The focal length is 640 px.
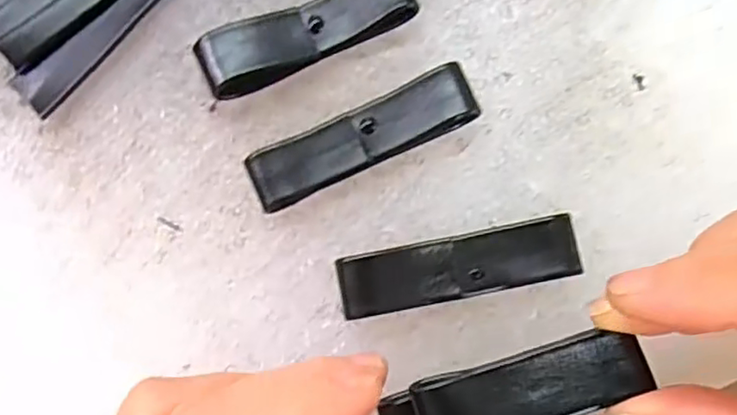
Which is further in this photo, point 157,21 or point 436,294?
point 157,21

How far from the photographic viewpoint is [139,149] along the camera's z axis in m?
0.18

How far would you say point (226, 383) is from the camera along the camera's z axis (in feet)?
0.46

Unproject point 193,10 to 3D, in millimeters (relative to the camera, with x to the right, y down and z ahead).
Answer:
(-51, -58, 188)

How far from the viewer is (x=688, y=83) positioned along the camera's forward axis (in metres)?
0.18

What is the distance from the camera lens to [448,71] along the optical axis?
6.94 inches

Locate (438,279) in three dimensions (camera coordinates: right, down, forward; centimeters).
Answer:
(1.8, 1.9, 16.8)

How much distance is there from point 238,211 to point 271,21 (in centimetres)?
5.4

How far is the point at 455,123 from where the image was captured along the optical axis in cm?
17.5

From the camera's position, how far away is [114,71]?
186 millimetres

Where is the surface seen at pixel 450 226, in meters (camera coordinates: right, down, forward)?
(0.023, 0.005, 0.175)

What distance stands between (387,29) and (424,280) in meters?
0.07

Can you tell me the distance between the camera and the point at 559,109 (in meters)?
0.18

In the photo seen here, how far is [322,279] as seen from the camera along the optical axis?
0.18m

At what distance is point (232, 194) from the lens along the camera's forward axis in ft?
0.59

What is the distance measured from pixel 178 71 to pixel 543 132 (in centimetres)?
10.6

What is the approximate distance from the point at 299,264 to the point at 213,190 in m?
0.03

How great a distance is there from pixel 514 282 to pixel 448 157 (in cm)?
3.9

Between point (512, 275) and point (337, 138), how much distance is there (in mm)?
60
